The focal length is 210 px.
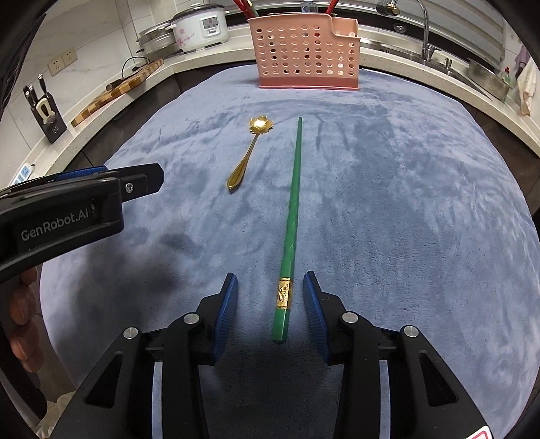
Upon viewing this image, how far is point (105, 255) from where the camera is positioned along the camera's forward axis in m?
0.16

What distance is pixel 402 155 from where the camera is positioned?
18.0 centimetres

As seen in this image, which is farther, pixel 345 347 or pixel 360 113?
pixel 360 113

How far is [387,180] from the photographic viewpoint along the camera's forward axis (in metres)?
0.17

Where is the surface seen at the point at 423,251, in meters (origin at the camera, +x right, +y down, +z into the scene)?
(0.113, 0.018, 0.126)

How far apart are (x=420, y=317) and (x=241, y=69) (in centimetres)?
62.2

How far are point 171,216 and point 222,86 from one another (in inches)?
13.42

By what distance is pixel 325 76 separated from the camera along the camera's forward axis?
0.928ft

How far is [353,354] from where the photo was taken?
5.7 cm

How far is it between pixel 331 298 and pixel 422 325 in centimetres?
7.6

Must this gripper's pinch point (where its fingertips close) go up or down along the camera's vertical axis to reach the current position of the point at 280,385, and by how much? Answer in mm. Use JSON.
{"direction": "down", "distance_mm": 55}

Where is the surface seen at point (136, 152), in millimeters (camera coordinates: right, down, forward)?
(-203, -112, 251)

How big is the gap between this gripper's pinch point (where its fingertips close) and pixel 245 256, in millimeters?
29

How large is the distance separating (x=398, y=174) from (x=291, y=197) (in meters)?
0.11

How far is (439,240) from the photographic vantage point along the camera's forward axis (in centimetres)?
12.7

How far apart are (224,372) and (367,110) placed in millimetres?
327

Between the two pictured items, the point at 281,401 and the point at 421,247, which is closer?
the point at 281,401

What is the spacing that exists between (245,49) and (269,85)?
11.22 inches

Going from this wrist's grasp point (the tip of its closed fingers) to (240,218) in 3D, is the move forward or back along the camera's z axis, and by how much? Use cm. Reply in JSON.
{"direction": "forward", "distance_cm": 3.4}

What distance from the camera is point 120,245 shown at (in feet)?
0.53

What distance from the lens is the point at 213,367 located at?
0.10 meters

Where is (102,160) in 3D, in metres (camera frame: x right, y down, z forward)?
(-0.474, -0.186, 0.419)

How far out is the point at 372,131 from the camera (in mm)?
208

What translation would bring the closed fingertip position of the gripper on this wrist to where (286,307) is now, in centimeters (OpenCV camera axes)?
(0.8, 1.1, -1.2)

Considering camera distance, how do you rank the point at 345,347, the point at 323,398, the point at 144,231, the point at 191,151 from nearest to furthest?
the point at 345,347
the point at 323,398
the point at 144,231
the point at 191,151

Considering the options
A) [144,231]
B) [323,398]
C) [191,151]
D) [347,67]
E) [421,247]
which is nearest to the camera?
[323,398]

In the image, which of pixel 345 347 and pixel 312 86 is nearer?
pixel 345 347
